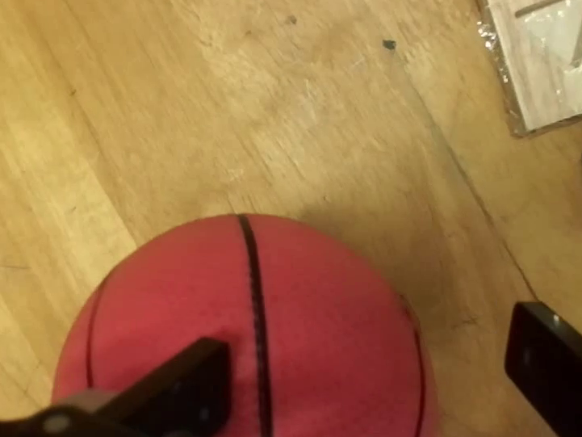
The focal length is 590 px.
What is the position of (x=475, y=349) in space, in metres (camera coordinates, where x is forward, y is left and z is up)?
(0.286, -0.087, -0.062)

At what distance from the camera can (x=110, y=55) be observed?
28.9 centimetres

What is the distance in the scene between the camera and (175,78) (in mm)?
288

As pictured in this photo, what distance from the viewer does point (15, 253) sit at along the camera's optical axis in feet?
0.97

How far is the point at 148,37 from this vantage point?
0.29 meters

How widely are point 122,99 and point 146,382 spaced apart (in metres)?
0.20

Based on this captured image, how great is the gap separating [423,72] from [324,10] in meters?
0.05

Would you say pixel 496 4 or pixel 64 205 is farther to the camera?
pixel 64 205

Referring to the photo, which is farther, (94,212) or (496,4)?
(94,212)

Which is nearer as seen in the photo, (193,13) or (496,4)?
(496,4)

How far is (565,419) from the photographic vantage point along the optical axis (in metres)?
0.14

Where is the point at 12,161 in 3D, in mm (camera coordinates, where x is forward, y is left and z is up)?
(293, 142, 29)

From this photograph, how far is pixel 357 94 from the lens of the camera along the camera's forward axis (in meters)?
0.28

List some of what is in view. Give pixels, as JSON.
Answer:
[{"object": "basketball", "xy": [320, 310]}]

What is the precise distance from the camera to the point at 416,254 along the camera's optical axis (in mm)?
286

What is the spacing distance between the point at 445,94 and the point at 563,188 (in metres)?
0.07

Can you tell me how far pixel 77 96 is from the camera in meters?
0.29

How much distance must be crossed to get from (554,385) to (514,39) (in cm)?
17.3
